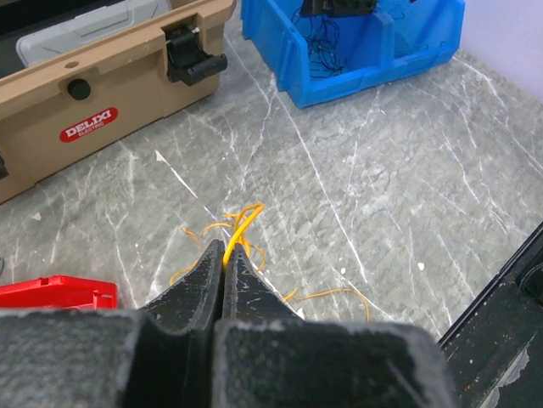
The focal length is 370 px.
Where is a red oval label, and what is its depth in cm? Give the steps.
Position in the image: (86, 127)
Opposite edges: (60, 139), (117, 111)
Size in pixels = sqrt((117 - 60)**2 + (139 - 111)**2) = 64 px
Actual size ~ 7.8 cm
Depth = focal length * actual size / size in pixels = 370 * 7.8 / 64 = 45.1 cm
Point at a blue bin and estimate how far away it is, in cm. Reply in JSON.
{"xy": [378, 46], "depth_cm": 55.4}
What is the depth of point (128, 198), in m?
0.492
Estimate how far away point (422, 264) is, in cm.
47.9
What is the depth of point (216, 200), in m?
0.501
